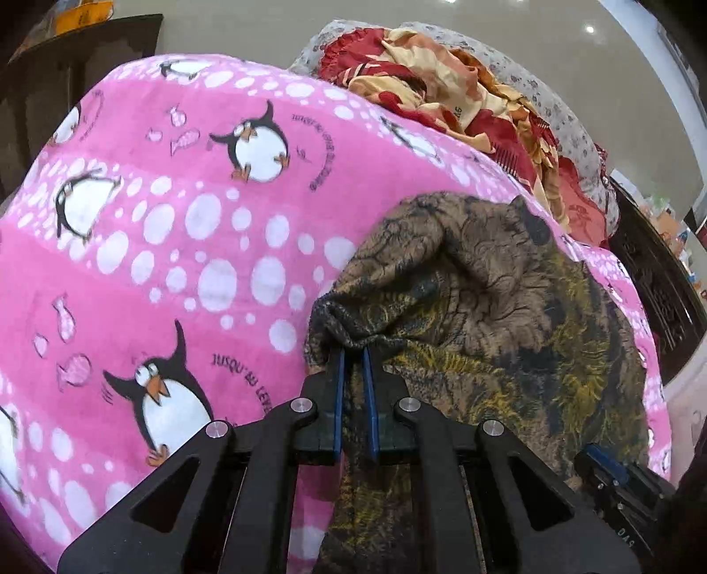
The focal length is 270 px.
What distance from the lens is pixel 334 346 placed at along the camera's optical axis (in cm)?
11.1

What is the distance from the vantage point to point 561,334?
0.151 metres

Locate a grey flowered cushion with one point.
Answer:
(569, 132)

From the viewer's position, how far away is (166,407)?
0.080 m

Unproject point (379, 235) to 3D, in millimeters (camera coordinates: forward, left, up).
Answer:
(128, -14, 26)

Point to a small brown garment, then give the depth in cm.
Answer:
(486, 317), 14.8 cm

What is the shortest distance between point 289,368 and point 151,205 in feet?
0.356

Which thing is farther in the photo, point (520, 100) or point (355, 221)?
point (520, 100)

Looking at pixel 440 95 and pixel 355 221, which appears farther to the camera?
pixel 440 95

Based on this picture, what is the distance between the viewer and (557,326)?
15.2 cm

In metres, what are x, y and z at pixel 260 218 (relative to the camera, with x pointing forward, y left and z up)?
(0.124, 0.043, 0.034)

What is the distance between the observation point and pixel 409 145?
0.539ft

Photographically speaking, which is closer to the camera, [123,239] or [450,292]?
[123,239]

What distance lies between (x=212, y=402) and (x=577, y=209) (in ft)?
3.298

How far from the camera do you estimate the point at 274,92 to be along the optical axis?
140mm

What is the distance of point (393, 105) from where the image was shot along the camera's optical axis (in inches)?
9.96

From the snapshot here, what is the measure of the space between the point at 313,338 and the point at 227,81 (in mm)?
181

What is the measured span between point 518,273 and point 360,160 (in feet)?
0.420

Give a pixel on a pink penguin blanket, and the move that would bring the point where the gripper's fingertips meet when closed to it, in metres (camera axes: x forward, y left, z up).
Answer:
[176,229], offset (-0.021, 0.083, 0.063)

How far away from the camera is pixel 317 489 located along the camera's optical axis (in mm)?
87

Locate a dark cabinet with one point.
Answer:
(79, 57)
